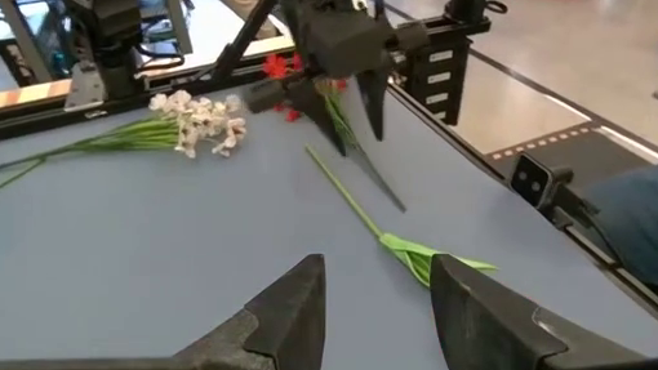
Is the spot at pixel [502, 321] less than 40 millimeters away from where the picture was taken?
no
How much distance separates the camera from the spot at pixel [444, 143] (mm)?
Roughly 506 millimeters from the viewpoint.
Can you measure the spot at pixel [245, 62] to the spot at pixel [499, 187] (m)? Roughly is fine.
About 0.46 meters.
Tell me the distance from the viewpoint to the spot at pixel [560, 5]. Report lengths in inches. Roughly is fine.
Around 134 inches.
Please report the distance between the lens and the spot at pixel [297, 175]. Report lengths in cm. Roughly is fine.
Approximately 47 centimeters.
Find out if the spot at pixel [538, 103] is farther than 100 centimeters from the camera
yes
